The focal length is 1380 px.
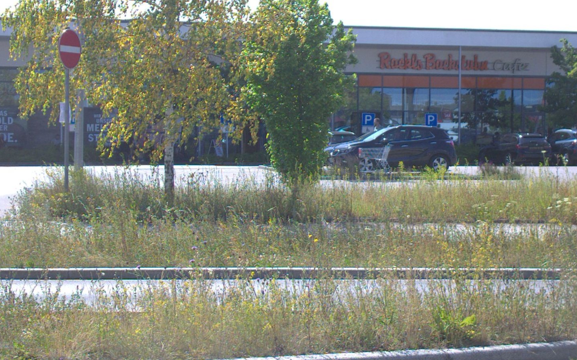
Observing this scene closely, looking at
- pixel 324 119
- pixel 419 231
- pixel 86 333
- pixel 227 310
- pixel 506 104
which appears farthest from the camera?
pixel 506 104

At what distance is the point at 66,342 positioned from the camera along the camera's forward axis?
806cm

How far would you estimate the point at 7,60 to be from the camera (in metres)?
66.1

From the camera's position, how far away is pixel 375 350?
8.43 metres

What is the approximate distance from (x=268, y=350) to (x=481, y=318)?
170 cm

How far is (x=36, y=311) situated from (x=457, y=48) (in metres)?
63.9

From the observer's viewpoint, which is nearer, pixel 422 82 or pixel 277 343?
pixel 277 343

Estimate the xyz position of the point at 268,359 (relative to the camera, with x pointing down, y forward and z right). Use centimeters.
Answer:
(105, 808, -11)

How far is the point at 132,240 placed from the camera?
15.0 meters

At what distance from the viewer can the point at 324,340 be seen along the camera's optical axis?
8.46 metres

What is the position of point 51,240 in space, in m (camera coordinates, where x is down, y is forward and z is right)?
(0.67, 15.31, -2.64)

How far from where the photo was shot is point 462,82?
234 feet

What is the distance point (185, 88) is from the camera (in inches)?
837

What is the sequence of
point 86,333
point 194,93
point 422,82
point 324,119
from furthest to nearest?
point 422,82 → point 324,119 → point 194,93 → point 86,333

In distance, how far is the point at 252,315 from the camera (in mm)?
8603

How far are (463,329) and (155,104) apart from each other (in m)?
13.6

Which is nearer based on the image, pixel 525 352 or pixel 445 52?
pixel 525 352

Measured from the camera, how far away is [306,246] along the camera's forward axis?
15531 millimetres

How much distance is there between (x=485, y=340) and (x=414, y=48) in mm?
62762

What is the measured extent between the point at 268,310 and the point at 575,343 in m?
1.99

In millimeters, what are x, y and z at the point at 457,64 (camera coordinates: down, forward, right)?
(-5876, 71022, 8705)

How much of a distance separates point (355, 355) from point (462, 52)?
63.9 meters
